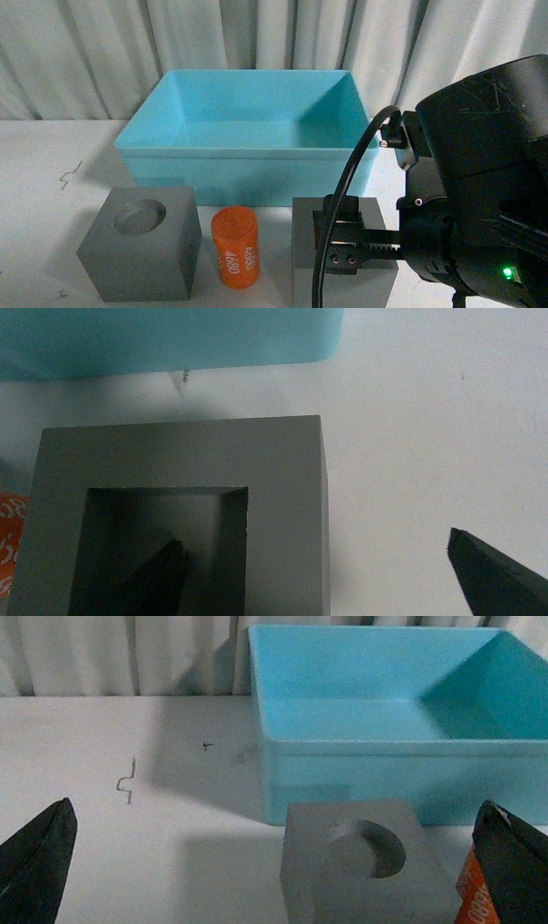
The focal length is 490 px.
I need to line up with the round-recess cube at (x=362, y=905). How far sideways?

Right: 7.4 cm

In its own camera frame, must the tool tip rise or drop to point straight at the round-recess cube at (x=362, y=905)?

Down

